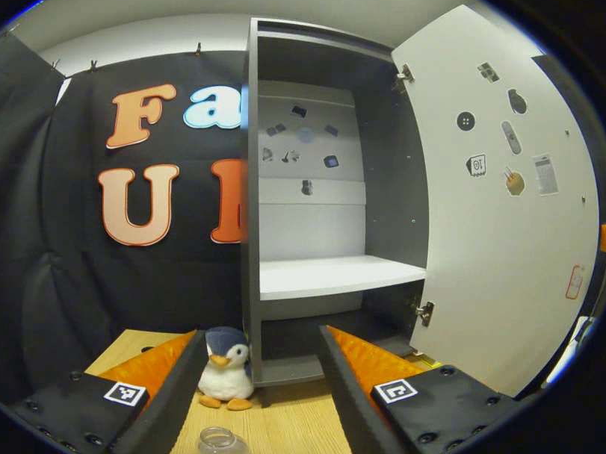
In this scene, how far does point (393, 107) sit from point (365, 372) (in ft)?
2.071

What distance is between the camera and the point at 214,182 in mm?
702

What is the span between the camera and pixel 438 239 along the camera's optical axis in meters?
0.406

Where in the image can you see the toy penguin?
(226, 378)

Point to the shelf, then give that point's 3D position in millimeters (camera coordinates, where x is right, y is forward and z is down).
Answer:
[338, 275], at (69, 430, 103)

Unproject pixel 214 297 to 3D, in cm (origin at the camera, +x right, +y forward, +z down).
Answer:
(-28.6, 71.0, 26.9)

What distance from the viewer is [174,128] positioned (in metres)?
0.674

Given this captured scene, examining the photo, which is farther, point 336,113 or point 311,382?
point 336,113

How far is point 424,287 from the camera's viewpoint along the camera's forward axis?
1.415ft

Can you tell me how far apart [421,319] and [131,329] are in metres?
0.913

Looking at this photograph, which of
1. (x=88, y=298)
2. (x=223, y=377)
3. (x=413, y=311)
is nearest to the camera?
(x=223, y=377)

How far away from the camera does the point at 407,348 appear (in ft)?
1.381

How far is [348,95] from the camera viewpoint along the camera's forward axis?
2.252ft

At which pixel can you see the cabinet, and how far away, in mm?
[305,214], 640 mm

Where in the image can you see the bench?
(297, 438)

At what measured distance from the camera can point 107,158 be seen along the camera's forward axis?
1.966 ft

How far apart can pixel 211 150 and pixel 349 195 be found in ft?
1.560

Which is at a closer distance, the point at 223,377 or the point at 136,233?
the point at 223,377

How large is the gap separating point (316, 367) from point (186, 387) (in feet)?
1.270

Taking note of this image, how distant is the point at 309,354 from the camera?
0.440 m

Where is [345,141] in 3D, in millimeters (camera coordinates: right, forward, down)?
(141, 682, -296)
